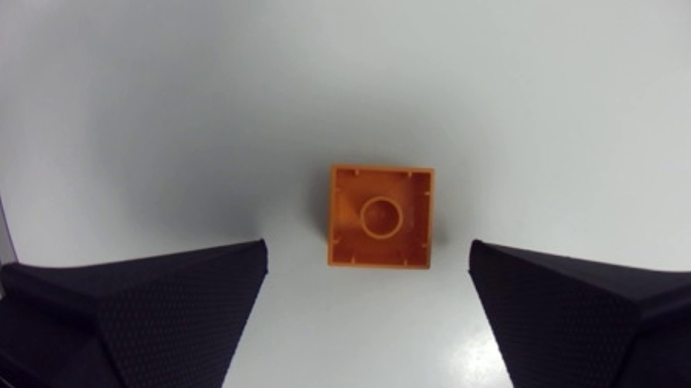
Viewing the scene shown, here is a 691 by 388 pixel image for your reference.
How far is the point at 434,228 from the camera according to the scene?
0.129m

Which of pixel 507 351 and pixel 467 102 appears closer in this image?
pixel 507 351

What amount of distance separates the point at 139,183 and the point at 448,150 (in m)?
0.129

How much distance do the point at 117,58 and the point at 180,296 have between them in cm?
13.2

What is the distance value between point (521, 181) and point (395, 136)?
5.3 cm

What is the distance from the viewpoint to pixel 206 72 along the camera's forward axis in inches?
5.28

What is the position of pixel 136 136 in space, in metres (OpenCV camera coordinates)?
(-0.093, -0.023, 0.137)

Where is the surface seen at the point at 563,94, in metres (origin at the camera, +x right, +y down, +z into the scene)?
(0.092, -0.040, 0.125)

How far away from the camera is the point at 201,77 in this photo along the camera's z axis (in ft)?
0.440

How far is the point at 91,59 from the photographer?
0.455 ft

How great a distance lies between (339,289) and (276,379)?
1.99 inches

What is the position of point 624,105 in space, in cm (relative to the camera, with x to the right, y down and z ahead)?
(12.8, -3.8, 12.2)

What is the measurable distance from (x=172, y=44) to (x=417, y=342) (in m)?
0.163

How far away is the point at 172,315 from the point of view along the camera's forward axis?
2.65 inches

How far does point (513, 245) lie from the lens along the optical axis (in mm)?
127

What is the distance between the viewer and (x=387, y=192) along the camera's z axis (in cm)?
11.5

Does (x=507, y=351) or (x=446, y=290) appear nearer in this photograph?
(x=507, y=351)

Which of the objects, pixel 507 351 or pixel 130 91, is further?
pixel 130 91

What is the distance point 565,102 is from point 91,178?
21.7 cm

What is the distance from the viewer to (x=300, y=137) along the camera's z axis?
0.132m

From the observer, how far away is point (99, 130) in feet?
0.453
